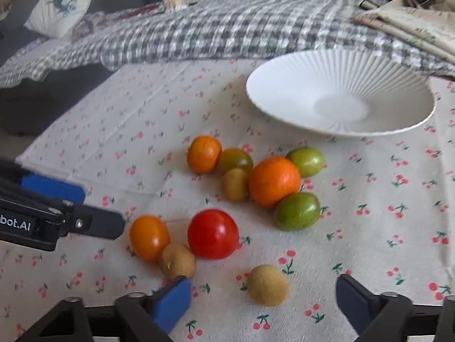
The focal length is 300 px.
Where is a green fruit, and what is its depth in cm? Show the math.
Location: (298, 210)
Edge pixels: (274, 216), (320, 207)
Span in the image = √((320 - 274)² + (216 - 207)²) = 47 px
Actual span ≈ 3.5 cm
Distance = focal length · actual span / span in the image = 300 · 3.5 / 47 = 22.3 cm
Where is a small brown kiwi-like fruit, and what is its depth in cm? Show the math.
Location: (267, 284)
Edge pixels: (247, 279), (288, 291)
Span in the image = √((288 - 247)² + (291 - 279)²) = 43 px
Actual span ≈ 2.7 cm
Distance = focal length · actual span / span in the image = 300 · 2.7 / 43 = 18.8 cm
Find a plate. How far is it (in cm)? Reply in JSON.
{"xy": [340, 92], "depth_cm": 34.9}
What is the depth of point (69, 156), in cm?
33.7
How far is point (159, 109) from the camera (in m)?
0.38
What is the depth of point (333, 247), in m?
0.21
